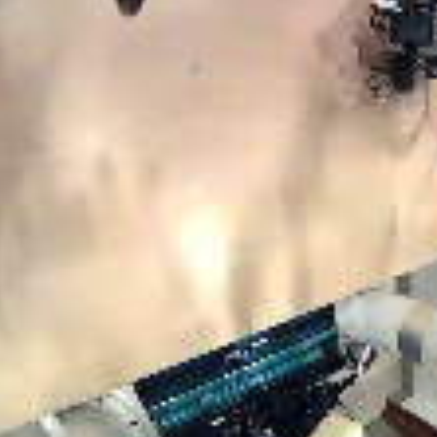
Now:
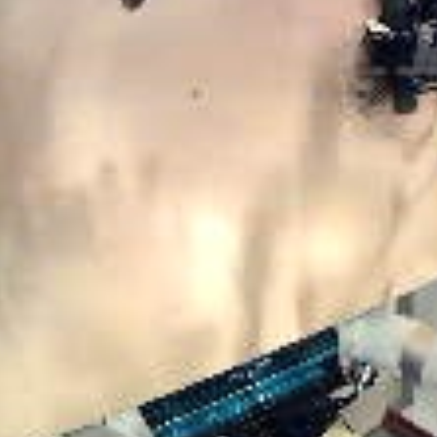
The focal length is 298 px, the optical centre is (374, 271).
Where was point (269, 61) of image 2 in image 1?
[267, 42]
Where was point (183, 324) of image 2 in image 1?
[179, 302]
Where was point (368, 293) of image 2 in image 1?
[366, 276]
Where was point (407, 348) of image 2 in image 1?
[407, 326]
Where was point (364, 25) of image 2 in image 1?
[370, 4]
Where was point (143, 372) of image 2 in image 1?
[138, 348]
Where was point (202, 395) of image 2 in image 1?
[198, 374]
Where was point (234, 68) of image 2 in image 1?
[232, 49]
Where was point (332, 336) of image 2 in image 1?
[330, 315]
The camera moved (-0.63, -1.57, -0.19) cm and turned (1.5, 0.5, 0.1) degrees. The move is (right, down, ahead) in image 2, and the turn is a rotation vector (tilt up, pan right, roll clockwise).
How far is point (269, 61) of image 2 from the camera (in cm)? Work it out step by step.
Same point in image 1: (267, 42)
Lens distortion: too large to triangulate
Depth ~ 28.9 cm
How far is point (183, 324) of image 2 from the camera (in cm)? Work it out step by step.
Same point in image 1: (179, 302)
Lens distortion: too large to triangulate
Depth ~ 28.6 cm
